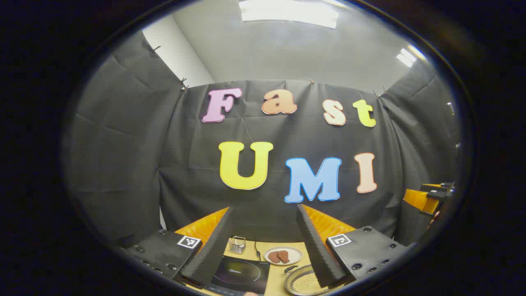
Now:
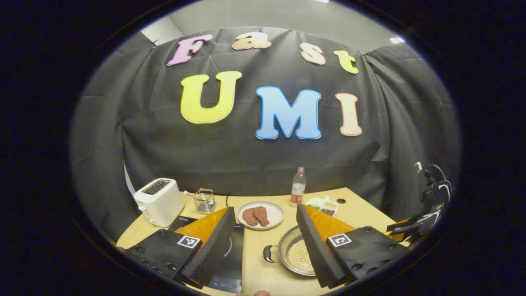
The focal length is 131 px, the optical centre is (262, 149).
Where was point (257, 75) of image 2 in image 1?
[285, 144]
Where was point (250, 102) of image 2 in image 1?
[281, 173]
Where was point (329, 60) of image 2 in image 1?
[349, 116]
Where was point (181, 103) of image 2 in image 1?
[220, 168]
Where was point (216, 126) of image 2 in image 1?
[252, 190]
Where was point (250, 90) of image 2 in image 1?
[280, 160]
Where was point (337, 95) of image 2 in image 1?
[355, 157]
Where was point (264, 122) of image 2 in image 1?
[292, 189]
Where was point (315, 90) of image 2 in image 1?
[337, 156]
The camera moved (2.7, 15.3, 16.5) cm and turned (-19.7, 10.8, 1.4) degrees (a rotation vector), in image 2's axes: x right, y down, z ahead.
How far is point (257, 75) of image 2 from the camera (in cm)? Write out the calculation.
Match in image 1: (285, 144)
Lens distortion: too large to triangulate
Depth by eye ≈ 62.0 cm
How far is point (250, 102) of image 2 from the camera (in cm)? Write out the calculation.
Match in image 1: (281, 173)
Lens distortion: too large to triangulate
Depth by eye ≈ 63.3 cm
